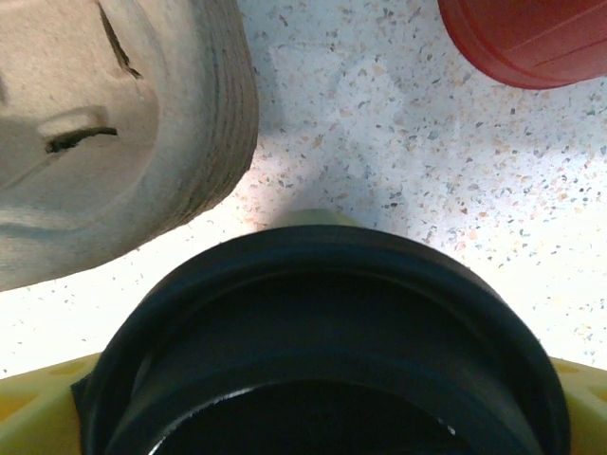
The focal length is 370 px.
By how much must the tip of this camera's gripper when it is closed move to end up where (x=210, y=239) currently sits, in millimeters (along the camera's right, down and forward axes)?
(-45, -31, 79)

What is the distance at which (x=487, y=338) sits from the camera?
68mm

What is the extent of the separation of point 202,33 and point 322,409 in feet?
0.223

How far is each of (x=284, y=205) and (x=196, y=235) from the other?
0.141 ft

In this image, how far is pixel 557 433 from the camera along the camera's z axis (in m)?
0.069

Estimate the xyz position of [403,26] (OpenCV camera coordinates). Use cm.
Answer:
(4.0, -8.4, 15.1)

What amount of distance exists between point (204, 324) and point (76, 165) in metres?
0.056

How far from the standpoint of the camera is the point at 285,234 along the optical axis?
65 mm

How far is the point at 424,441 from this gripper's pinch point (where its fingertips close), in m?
0.036

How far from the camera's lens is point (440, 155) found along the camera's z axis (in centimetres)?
16.2

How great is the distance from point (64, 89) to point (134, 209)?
6.3cm

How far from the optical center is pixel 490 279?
17.4cm

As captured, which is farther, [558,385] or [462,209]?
[462,209]

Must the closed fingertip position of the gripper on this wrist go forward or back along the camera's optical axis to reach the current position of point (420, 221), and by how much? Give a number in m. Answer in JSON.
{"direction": "forward", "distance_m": 0.076}

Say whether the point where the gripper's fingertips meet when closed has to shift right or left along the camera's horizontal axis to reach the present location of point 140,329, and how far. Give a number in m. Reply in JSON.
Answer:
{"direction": "left", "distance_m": 0.030}

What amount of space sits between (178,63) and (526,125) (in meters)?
0.152

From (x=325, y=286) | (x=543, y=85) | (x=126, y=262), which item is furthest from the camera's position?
(x=126, y=262)

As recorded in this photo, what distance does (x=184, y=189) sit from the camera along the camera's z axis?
6.9cm

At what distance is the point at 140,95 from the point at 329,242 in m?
0.074

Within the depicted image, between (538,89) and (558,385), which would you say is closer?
(558,385)

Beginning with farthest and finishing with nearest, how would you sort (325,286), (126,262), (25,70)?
1. (126,262)
2. (25,70)
3. (325,286)

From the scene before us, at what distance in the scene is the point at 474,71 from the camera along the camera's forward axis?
154 mm

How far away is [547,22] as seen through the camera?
103mm

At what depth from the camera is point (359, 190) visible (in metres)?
0.166

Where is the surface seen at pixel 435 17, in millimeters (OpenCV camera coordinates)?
(53, -87, 150)

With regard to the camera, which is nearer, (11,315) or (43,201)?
(43,201)

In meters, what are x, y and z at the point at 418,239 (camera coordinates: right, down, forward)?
(0.052, 0.004, 0.171)
